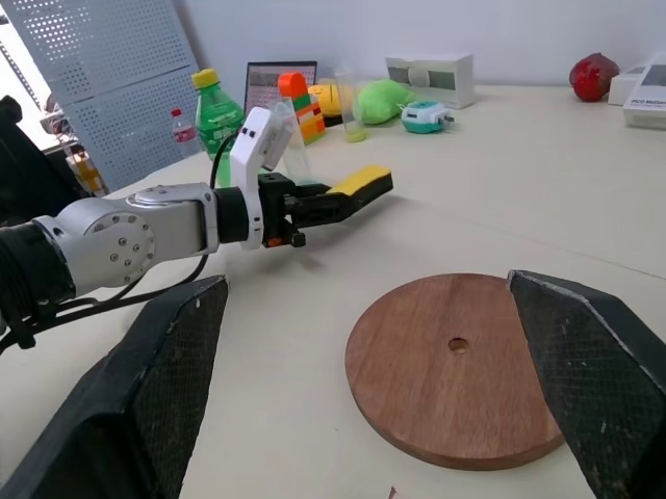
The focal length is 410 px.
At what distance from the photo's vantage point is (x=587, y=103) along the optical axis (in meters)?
0.560

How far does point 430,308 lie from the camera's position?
0.279 meters

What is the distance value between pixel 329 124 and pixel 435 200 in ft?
1.213

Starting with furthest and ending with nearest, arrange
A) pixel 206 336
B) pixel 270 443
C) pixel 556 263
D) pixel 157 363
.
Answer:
1. pixel 556 263
2. pixel 270 443
3. pixel 206 336
4. pixel 157 363

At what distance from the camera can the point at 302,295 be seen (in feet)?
1.118

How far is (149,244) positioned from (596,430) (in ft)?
0.996

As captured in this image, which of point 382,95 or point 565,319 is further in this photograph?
point 382,95

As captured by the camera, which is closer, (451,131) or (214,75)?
(214,75)

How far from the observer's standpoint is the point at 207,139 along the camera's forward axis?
0.499 meters

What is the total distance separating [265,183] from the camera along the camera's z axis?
0.363 metres

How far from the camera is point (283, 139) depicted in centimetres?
35.1

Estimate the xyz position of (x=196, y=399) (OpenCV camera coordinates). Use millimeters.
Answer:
(-25, 29, 78)

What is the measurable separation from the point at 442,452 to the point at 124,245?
248mm

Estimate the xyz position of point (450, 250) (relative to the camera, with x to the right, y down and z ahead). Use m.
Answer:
(0.105, 0.001, 0.352)

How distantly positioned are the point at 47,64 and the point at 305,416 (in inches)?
57.46

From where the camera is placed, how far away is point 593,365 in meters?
0.070

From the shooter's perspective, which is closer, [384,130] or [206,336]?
[206,336]

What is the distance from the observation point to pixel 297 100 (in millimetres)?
644

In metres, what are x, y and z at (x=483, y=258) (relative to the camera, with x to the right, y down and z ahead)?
(0.126, 0.007, 0.333)

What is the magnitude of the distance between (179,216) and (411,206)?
0.231 metres

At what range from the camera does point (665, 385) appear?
5.7cm

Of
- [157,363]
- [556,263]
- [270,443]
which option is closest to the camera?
[157,363]

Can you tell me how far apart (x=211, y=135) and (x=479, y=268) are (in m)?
0.345
